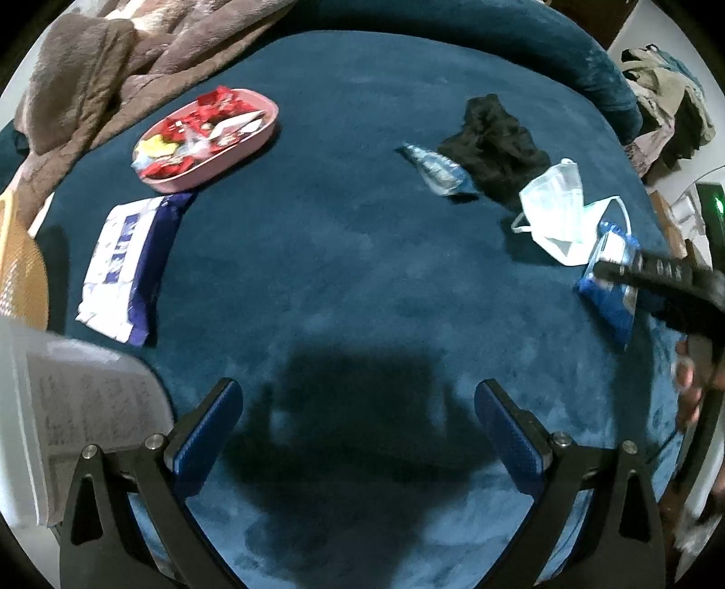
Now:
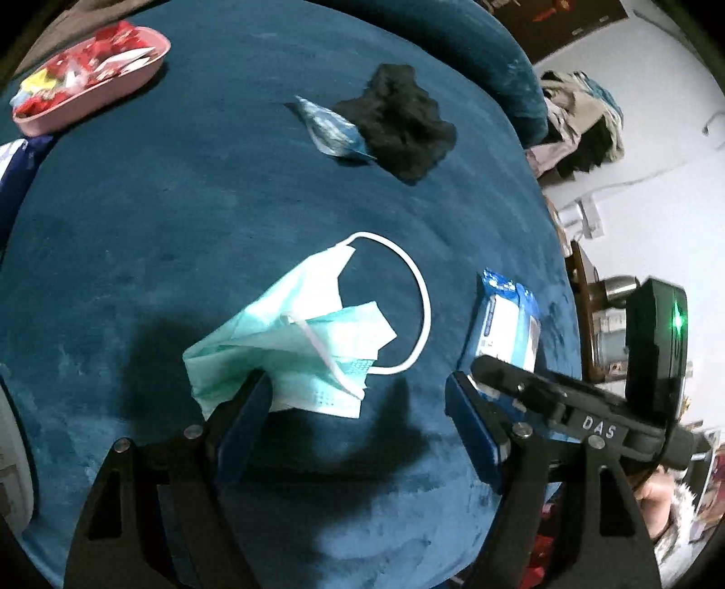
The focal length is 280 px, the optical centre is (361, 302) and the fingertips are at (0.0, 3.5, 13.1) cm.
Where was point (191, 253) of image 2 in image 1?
[341, 286]
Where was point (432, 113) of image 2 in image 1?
[525, 141]
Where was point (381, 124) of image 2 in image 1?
[482, 159]
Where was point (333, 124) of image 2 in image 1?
[441, 167]
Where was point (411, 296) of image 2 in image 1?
[524, 317]
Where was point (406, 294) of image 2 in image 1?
[521, 315]
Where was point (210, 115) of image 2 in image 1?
[334, 168]
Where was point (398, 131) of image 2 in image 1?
[498, 164]
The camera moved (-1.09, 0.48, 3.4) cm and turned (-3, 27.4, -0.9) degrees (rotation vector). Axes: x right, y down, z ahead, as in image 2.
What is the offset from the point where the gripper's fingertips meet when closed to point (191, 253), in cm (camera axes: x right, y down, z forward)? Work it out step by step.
Match in image 1: (341, 286)
Lens distortion: too large to triangulate
Estimated depth ≈ 11.5 cm
Right of the camera ≈ -8.2 cm
Down from the camera ≈ -2.3 cm
From the fingertips = (right, down, depth) - fingertips = (-8.2, -2.3, 11.5) - (0.0, 3.5, 13.1) = (-8.2, -5.8, -1.6) cm
Would closing now pinch that exact spot? no
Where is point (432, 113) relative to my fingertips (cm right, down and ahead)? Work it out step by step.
Match in image 1: (525, 141)
Lens distortion: too large to triangulate
Estimated depth ≈ 18.3 cm
Right of the camera ≈ 5.7 cm
Down from the camera ≈ -15.3 cm
From the fingertips = (right, down, depth) - fingertips = (5.7, -15.3, 18.3) - (0.0, 3.5, 13.1) = (5.7, -18.8, 5.2) cm
Would closing now pinch that exact spot? no
